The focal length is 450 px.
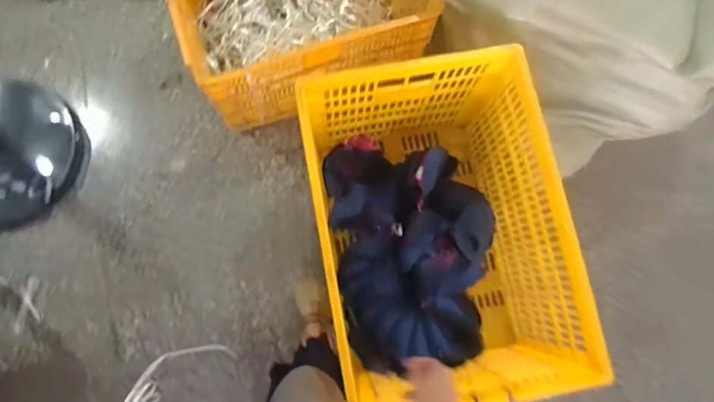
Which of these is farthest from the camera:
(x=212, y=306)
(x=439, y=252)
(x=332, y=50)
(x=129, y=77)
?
(x=129, y=77)

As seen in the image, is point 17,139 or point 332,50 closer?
point 332,50

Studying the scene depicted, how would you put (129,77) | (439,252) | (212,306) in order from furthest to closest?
(129,77) > (212,306) > (439,252)

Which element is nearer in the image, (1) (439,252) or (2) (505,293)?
(1) (439,252)

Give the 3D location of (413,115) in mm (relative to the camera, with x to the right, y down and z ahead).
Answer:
(147, -222, 1179)

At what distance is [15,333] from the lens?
1175 millimetres

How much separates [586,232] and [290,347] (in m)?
0.904

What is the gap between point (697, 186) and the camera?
4.701 feet

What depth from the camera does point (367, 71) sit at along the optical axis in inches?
37.04

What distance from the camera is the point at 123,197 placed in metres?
1.267

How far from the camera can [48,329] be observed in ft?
3.901

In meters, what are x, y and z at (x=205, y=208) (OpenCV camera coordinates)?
(-0.425, 0.022, 1.269)

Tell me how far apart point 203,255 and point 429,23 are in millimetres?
846

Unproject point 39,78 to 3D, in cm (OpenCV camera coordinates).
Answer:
(-92.8, -35.8, 132.2)

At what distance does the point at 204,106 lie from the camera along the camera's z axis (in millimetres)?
1301

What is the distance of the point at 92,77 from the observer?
1.335 m

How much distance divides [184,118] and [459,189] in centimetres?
80.0

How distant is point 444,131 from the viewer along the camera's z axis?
1315 mm

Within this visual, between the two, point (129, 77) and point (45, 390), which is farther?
point (129, 77)

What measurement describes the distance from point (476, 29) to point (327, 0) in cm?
44.4

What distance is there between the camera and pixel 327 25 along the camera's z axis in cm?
126.2

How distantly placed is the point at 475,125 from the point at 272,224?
2.042ft

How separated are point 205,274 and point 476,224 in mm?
736
